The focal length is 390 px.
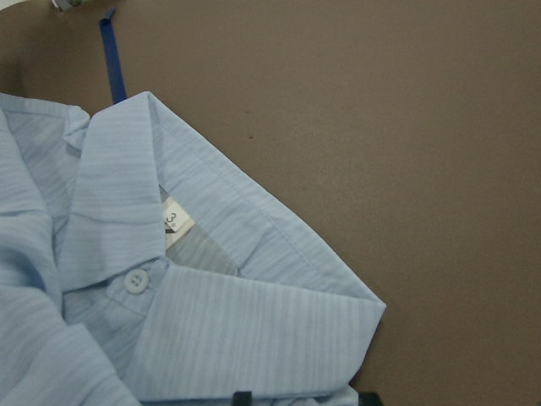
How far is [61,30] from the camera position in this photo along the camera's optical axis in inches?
12.47

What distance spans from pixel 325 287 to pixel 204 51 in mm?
198

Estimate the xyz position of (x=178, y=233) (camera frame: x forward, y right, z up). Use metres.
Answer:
(0.214, -0.051, -0.018)

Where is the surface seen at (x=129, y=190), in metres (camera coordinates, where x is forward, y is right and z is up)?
(0.228, -0.083, 0.006)

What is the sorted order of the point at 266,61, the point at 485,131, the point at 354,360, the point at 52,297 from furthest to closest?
the point at 266,61 > the point at 485,131 > the point at 52,297 > the point at 354,360

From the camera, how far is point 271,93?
261 millimetres

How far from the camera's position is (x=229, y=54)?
28.4 cm

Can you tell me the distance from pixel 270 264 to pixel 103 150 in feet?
0.422

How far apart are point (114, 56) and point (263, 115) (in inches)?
5.23

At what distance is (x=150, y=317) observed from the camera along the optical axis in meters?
0.191

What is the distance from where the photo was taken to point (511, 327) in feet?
0.570

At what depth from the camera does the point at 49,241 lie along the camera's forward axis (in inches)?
8.26

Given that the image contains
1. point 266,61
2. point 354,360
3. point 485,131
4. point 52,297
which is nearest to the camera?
point 354,360

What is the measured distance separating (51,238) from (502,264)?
0.235 meters

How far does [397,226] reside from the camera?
205 mm

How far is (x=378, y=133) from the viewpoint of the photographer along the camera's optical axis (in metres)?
0.237

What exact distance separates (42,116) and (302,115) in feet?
0.590

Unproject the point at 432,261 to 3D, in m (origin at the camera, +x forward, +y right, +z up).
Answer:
(0.193, 0.080, -0.030)

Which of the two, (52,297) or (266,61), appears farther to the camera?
(266,61)

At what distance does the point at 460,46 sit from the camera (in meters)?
0.267

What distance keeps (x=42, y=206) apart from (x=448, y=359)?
223 mm

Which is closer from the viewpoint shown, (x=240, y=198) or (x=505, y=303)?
(x=505, y=303)

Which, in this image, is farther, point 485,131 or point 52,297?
point 485,131
